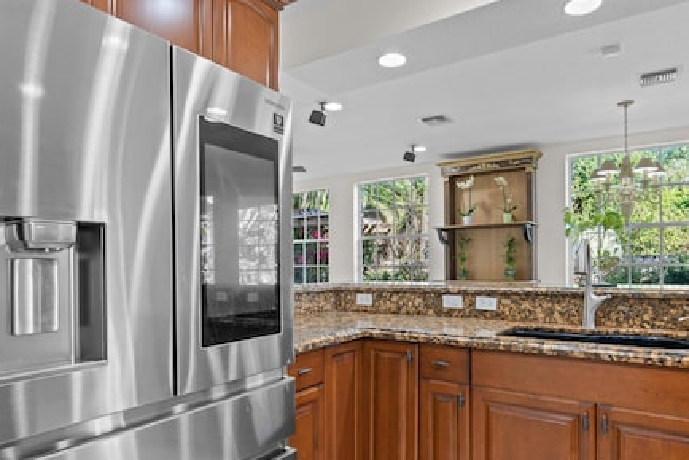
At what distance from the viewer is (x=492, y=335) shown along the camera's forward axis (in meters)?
2.16

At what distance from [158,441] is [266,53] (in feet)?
4.48

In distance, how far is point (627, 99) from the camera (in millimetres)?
4110

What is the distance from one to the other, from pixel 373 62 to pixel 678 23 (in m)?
1.72

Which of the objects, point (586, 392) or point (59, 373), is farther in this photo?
point (586, 392)

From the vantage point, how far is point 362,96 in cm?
404

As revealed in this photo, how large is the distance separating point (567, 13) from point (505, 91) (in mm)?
1892

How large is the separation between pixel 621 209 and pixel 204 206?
428cm

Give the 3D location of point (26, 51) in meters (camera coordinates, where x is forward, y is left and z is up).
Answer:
(0.95, 0.57, 0.32)

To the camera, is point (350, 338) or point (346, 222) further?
point (346, 222)

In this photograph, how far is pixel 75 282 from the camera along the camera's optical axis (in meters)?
1.01

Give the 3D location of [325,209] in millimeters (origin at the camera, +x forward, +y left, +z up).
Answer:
(7898, 288, 311)

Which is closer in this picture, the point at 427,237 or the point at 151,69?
the point at 151,69

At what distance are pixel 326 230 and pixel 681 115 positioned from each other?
15.9 ft

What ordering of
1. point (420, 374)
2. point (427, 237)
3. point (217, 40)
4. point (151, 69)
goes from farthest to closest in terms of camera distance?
1. point (427, 237)
2. point (420, 374)
3. point (217, 40)
4. point (151, 69)

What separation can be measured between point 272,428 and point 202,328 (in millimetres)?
441

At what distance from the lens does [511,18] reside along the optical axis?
2089 mm

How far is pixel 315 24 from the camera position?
8.34ft

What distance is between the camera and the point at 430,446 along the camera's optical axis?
2142mm

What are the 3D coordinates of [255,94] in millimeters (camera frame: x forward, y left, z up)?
(1422, 245, 372)

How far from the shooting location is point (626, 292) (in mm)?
2330

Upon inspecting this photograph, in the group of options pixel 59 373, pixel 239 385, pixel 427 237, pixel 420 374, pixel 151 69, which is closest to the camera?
pixel 59 373

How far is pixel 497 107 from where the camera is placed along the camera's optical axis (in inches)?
170
